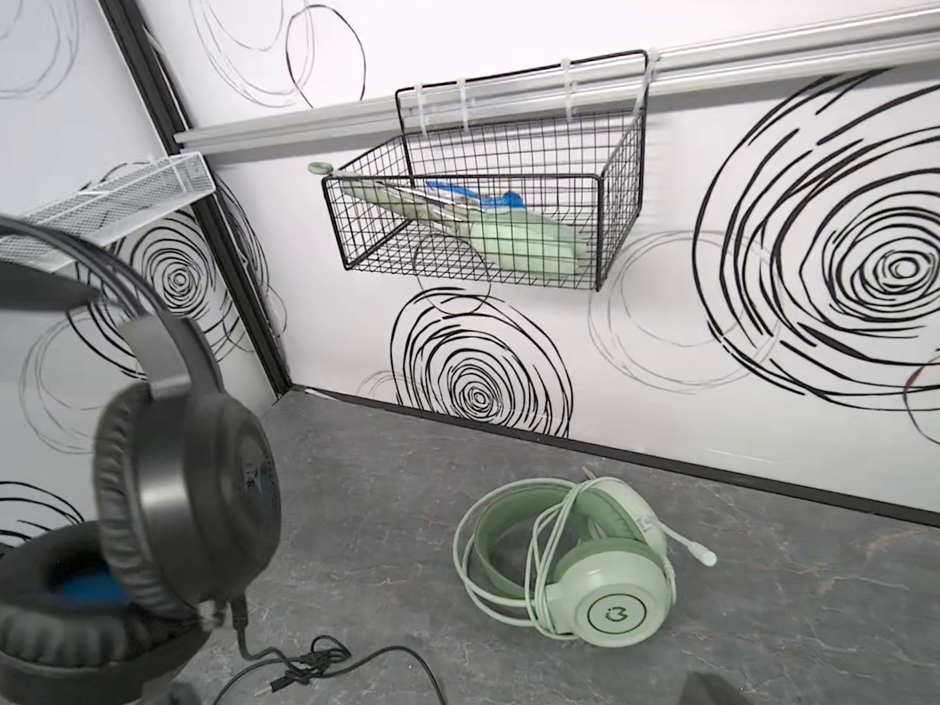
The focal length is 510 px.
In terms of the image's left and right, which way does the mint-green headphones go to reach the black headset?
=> Left.
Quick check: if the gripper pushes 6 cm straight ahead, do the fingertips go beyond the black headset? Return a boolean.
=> False
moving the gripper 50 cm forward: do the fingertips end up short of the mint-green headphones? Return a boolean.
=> False
